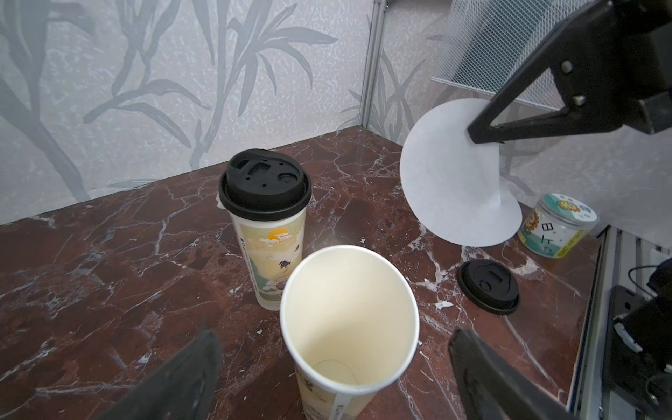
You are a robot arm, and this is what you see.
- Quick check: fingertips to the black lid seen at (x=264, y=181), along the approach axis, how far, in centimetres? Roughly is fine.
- 14 centimetres in the pointing direction.
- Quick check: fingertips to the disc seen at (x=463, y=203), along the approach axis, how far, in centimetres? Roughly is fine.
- 11 centimetres in the pointing direction.
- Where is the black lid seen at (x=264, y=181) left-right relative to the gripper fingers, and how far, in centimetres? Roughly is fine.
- Roughly 6 centimetres to the left for the black lid seen at (x=264, y=181).
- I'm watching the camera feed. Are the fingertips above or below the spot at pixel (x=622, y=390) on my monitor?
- In the image, the fingertips are above the spot at pixel (x=622, y=390).
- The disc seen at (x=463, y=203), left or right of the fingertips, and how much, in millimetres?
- Should be 105 millimetres to the right.
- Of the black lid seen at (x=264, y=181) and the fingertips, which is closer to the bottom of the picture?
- The fingertips are closer to the bottom edge than the black lid seen at (x=264, y=181).
